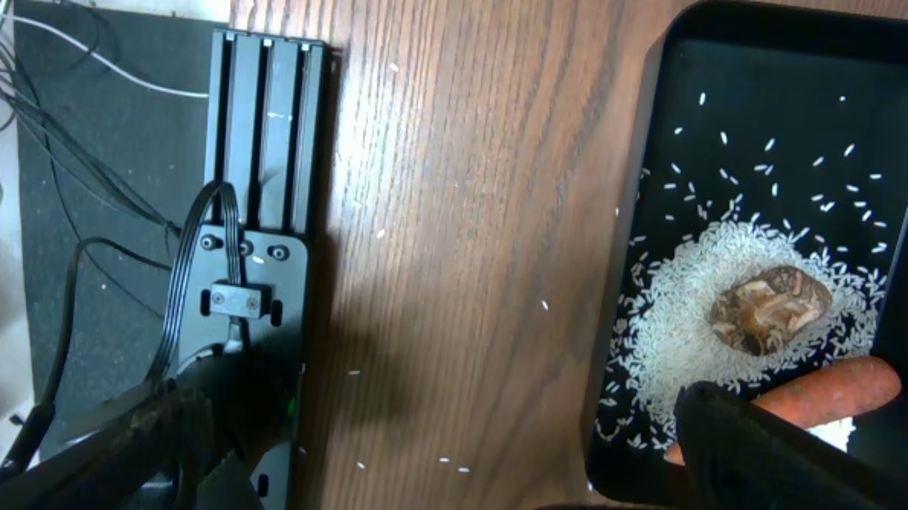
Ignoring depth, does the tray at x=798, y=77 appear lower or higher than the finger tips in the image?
higher
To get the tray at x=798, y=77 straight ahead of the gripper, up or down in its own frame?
up
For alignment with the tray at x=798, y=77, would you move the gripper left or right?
right
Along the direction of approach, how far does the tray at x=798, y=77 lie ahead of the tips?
8.3 inches
